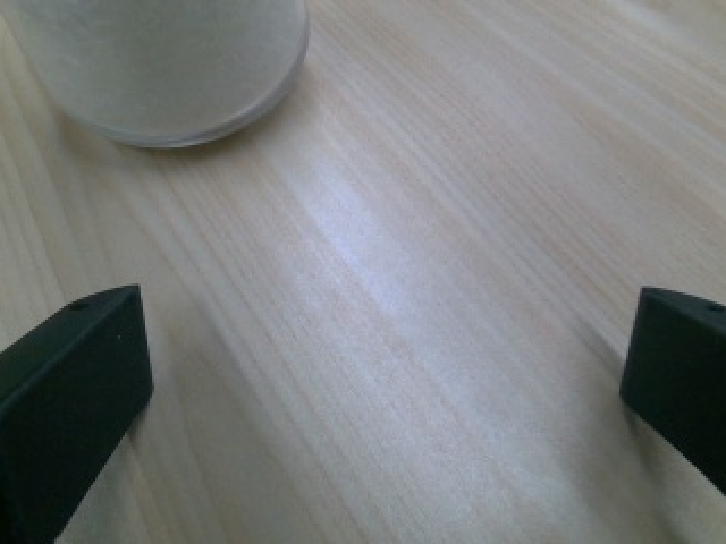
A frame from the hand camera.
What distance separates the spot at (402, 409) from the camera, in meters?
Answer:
0.137 m
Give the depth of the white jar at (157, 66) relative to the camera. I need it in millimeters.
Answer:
139 mm
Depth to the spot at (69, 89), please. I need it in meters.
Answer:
0.149 m
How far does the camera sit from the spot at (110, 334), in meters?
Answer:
0.083 m
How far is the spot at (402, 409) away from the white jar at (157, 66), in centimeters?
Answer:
12.0 cm
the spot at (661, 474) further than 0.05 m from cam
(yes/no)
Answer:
yes
